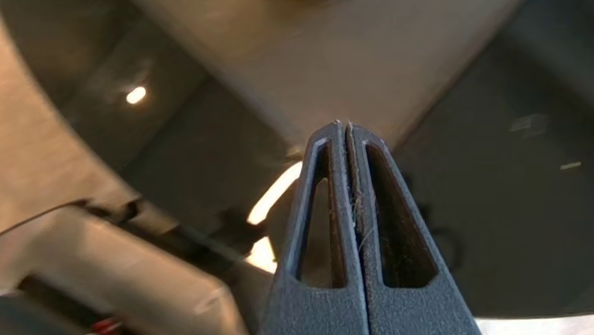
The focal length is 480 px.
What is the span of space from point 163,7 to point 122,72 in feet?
0.212

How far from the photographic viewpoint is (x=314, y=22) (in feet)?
1.224

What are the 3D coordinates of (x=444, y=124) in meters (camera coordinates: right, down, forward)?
(0.110, -0.032, 0.355)

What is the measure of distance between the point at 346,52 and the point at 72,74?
0.238 m

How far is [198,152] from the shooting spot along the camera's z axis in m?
0.390

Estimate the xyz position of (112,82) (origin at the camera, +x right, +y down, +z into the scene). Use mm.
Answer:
(-156, -72, 409)

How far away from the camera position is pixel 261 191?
0.379 meters

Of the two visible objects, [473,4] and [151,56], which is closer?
[473,4]

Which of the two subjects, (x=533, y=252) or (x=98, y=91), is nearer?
(x=533, y=252)

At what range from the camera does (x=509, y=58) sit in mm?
347

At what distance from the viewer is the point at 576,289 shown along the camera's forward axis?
1.094 ft

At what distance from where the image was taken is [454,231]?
0.351 meters

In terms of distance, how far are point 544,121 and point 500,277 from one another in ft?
0.383

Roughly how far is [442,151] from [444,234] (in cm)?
6.1

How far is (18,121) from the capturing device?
0.933 m

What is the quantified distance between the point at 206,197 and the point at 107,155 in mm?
96

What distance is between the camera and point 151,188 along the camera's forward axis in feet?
1.299

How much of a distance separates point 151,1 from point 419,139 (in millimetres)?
248

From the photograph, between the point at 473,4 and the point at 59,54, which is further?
the point at 59,54

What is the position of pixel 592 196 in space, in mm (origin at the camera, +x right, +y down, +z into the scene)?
(209, 21, 333)

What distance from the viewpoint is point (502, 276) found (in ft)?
1.126
